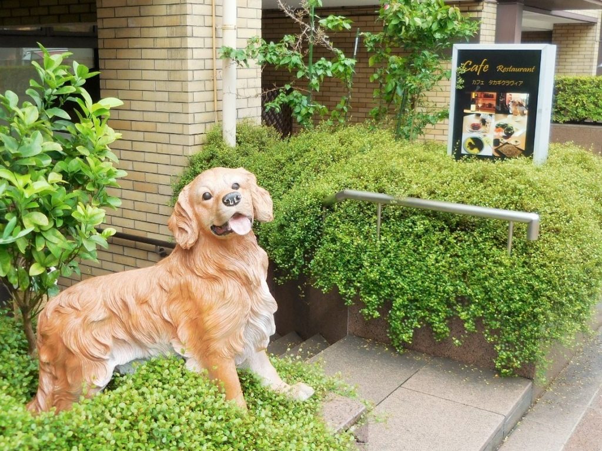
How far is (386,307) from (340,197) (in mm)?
945

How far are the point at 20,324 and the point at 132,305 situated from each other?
1.37 m

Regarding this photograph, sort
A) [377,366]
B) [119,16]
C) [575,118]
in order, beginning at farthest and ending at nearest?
1. [575,118]
2. [119,16]
3. [377,366]

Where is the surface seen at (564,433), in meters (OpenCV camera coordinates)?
(1.78, 1.40, 4.42)

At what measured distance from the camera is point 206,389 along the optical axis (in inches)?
115

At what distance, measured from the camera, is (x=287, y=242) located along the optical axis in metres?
5.41

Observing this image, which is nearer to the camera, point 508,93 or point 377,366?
point 377,366

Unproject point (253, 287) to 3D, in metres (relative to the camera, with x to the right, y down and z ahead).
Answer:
(-0.22, 0.29, 3.03)

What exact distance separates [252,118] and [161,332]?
413cm

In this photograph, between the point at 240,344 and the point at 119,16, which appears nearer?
the point at 240,344

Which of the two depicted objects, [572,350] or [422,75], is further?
[422,75]

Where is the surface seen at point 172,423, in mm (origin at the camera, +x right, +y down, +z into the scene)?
(-530, 813, 2697)

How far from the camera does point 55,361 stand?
2.89 meters

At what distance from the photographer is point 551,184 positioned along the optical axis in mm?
4984

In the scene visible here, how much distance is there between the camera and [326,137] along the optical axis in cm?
626

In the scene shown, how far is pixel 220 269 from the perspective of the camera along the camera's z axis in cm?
297

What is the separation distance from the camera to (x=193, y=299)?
2.96 meters

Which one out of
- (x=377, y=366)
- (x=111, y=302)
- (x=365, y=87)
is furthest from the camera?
(x=365, y=87)

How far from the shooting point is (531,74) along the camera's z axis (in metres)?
6.27

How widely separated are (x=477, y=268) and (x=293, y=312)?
2.08 m

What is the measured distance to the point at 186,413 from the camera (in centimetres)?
276

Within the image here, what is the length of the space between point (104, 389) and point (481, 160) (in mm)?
4525

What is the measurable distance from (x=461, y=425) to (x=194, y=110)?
3706 mm
